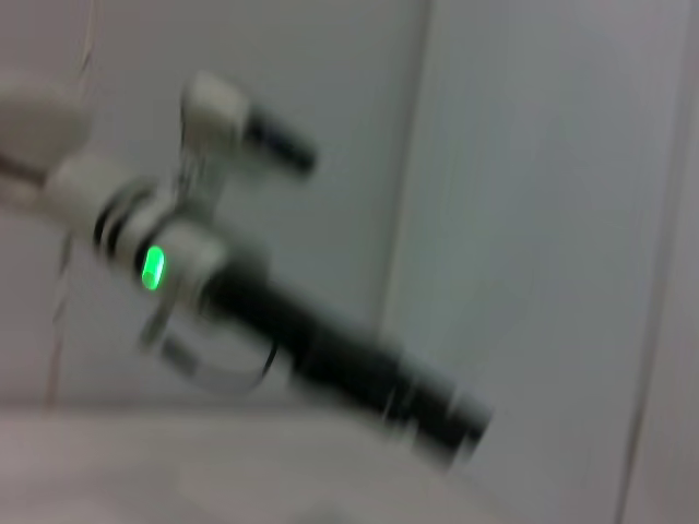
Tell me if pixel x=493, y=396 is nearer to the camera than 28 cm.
No
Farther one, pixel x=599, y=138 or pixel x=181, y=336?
Pixel x=181, y=336
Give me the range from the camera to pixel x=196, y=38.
67.7 cm
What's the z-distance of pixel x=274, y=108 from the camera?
72.3 cm
